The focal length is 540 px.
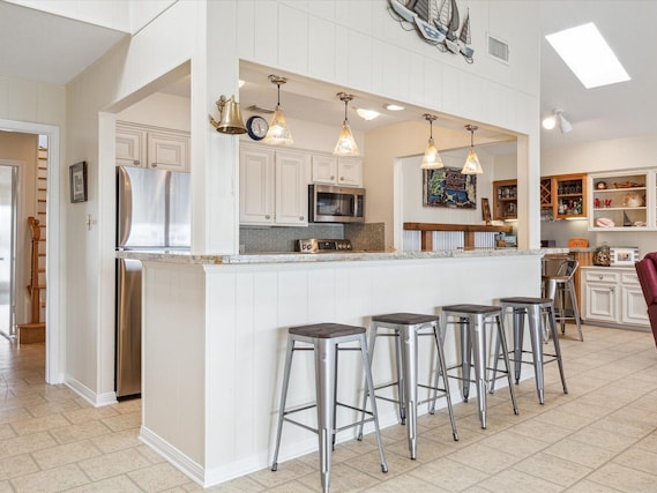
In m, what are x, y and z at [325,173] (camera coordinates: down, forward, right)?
(-0.82, 6.06, -0.04)

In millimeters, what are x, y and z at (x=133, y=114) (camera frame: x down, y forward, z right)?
(-1115, 4551, -1653)

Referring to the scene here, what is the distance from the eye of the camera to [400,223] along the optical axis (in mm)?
6290

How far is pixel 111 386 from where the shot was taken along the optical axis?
3.75 metres

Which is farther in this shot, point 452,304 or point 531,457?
point 452,304

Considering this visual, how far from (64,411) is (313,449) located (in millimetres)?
1803

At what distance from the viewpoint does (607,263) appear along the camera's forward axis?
6.98m

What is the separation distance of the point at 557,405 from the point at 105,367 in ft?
10.3

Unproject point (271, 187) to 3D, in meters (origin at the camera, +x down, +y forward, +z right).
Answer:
(-0.61, 5.55, -0.58)

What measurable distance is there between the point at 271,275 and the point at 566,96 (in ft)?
16.7

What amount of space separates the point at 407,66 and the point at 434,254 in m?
1.23

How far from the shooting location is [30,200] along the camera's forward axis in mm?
6555

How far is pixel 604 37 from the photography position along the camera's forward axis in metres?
5.30

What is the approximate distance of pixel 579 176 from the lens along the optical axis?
7.23 m

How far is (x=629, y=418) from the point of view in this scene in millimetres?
3441

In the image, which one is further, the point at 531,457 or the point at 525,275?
the point at 525,275

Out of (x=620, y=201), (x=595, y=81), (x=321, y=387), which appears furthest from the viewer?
(x=620, y=201)

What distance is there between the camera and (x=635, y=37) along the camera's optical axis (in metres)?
5.21

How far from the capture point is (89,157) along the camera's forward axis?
384cm

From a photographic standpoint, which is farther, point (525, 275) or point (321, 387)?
point (525, 275)

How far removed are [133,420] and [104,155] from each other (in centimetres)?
178

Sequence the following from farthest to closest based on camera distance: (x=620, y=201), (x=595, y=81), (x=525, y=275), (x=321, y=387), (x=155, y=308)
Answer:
(x=620, y=201), (x=595, y=81), (x=525, y=275), (x=155, y=308), (x=321, y=387)

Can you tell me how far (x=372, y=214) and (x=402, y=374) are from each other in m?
3.49
